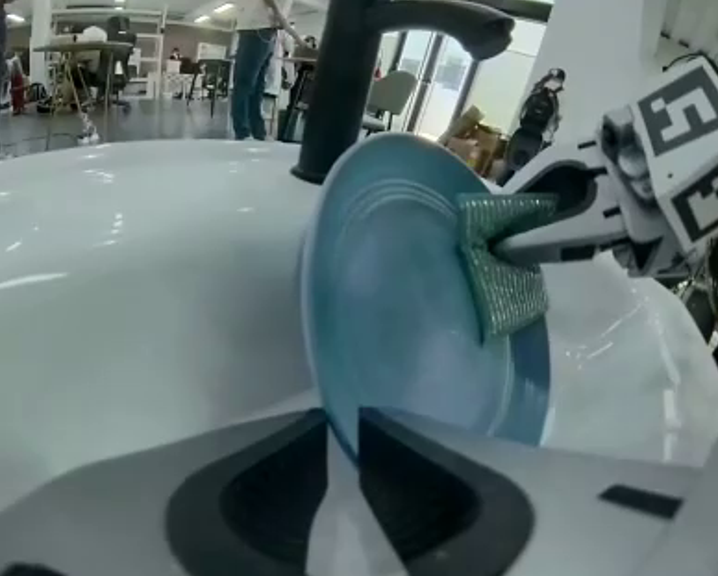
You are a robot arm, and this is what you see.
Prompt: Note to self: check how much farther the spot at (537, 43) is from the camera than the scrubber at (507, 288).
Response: The gap is 7.2 ft.

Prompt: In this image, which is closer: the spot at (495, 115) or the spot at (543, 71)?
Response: Going with the spot at (543, 71).

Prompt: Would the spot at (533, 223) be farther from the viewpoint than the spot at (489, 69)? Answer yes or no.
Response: No.

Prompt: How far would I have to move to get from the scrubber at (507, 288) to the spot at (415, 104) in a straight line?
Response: The distance is about 15.4 ft.

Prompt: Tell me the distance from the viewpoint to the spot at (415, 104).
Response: Looks like 12.6 ft.

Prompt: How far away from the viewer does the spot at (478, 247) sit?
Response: It's about 0.7 ft away.

